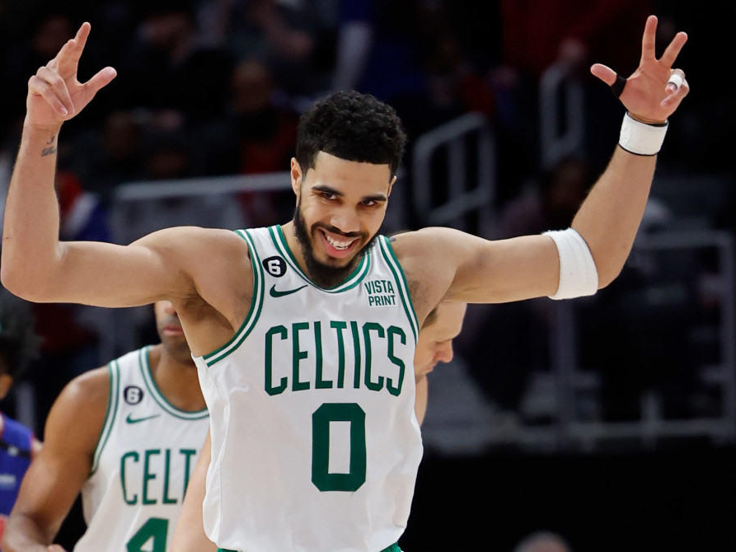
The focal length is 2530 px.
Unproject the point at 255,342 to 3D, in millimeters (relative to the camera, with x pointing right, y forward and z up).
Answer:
(-301, 6789, -178)

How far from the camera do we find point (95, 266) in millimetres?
6353

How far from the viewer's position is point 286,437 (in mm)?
6747

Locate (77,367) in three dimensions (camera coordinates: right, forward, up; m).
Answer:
(-1.74, 15.08, -0.54)

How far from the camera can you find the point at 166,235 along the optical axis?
6.86 meters

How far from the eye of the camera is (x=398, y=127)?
7.06 meters

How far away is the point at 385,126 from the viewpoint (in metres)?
6.94

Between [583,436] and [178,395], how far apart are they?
496 cm

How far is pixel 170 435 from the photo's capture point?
9.54 metres

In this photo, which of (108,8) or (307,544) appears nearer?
(307,544)

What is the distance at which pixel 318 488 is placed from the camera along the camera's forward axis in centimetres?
676

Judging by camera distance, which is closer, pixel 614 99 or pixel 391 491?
pixel 391 491

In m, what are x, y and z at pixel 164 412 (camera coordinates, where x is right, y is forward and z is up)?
(-0.78, 9.63, -0.52)

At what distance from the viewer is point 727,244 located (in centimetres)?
1396

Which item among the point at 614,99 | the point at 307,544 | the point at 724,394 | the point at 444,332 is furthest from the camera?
the point at 614,99

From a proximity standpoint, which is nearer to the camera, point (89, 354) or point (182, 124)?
point (89, 354)

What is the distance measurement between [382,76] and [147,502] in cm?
909

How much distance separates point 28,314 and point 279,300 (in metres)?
5.03

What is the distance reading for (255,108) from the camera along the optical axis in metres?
17.1

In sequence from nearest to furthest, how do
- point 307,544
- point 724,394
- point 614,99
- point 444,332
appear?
point 307,544 → point 444,332 → point 724,394 → point 614,99

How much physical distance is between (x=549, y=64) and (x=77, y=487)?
9.37 meters

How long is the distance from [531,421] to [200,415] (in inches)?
213

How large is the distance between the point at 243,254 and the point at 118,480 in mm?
2586
